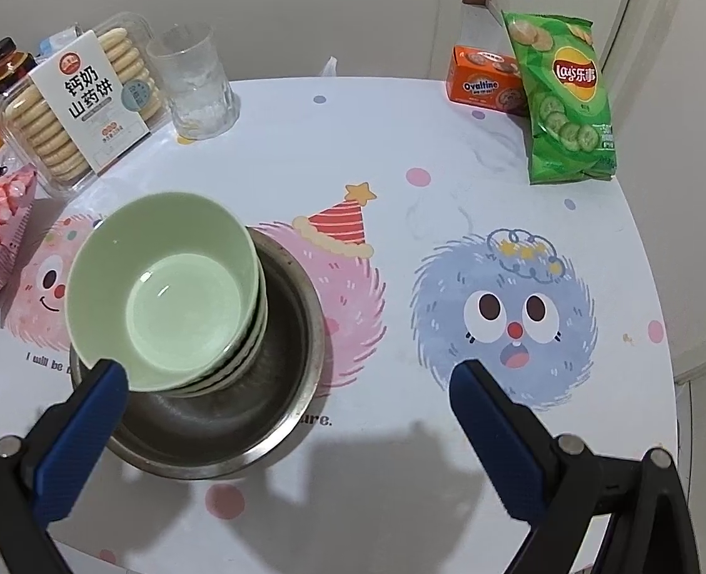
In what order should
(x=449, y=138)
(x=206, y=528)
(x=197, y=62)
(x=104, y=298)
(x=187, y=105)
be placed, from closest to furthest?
(x=104, y=298) → (x=206, y=528) → (x=197, y=62) → (x=187, y=105) → (x=449, y=138)

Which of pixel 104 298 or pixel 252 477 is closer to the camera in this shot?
pixel 104 298

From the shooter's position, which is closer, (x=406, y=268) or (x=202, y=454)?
(x=202, y=454)

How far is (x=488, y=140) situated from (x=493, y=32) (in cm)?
204.0

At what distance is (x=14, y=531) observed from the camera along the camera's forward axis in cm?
3.6

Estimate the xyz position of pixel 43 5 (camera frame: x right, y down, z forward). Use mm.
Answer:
(-862, -817, 605)

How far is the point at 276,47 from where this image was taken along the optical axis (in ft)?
3.013

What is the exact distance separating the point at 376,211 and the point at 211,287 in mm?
172

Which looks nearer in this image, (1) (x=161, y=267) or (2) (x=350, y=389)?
(1) (x=161, y=267)

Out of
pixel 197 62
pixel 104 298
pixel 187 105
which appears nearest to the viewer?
pixel 104 298

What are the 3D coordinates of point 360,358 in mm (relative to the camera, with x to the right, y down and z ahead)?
(7, 54, 291)

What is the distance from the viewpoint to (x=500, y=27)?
183.5cm

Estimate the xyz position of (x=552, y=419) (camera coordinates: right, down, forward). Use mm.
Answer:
(168, 109, 274)

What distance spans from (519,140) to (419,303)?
24.6 cm

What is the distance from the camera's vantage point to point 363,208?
34.9cm

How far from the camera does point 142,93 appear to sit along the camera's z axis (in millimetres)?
352

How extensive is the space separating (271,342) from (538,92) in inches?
14.12

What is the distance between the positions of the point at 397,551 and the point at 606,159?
0.424 m

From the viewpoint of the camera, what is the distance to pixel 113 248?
0.205 m

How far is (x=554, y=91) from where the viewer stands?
31.6 cm

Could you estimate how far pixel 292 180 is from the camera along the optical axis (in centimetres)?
36.0

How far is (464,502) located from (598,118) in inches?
15.20

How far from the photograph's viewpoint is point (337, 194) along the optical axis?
1.162ft
